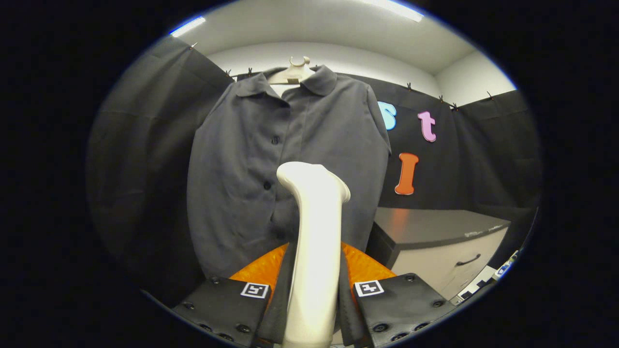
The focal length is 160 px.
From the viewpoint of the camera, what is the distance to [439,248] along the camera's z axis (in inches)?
9.00

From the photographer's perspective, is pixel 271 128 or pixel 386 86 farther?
pixel 386 86

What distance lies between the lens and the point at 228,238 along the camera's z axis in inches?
11.30

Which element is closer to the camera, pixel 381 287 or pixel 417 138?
pixel 381 287

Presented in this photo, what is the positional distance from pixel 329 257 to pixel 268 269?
1.75 inches

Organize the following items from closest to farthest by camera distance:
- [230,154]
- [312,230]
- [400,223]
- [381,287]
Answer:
[381,287], [312,230], [230,154], [400,223]

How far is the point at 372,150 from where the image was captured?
0.989 ft

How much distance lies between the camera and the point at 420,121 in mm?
944

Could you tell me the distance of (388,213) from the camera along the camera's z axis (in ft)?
1.450

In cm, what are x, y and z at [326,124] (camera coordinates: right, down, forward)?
(2.8, -13.3, 31.3)

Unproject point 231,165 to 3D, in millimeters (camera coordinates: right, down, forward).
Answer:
(-172, -37, 302)

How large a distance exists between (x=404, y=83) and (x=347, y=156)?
4.553ft

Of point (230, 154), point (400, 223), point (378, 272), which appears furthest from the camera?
point (400, 223)

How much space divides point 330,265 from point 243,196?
0.263 m

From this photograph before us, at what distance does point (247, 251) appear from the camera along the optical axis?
0.285m

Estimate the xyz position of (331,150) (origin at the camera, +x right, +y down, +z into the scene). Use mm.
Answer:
(37, -69, 306)

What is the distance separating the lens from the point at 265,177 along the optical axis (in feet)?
0.980

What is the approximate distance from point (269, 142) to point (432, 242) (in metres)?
0.413

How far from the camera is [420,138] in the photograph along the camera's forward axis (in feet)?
3.118

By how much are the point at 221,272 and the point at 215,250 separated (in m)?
0.072

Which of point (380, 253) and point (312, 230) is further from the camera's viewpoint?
point (380, 253)

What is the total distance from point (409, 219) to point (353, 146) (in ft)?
0.982

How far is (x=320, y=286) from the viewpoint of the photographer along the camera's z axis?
76 millimetres
